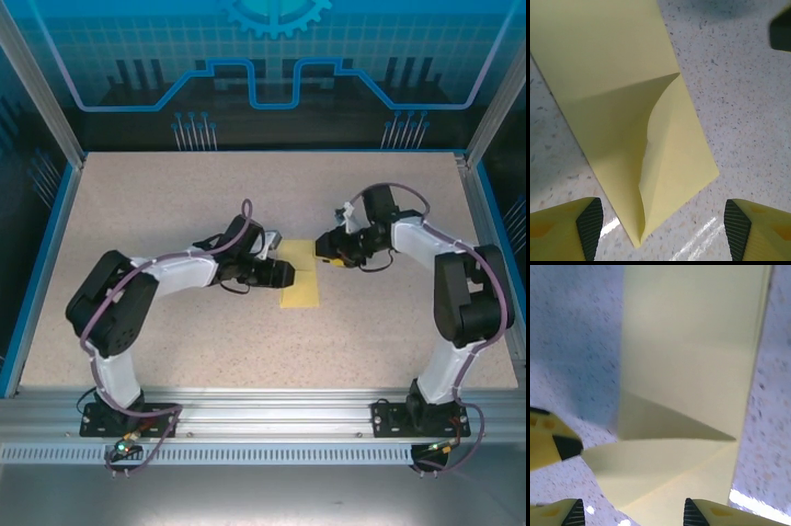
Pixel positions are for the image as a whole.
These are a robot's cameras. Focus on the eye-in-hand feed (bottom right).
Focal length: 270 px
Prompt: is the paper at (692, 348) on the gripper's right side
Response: Yes.

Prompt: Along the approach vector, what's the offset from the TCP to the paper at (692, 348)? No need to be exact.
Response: 9 centimetres.

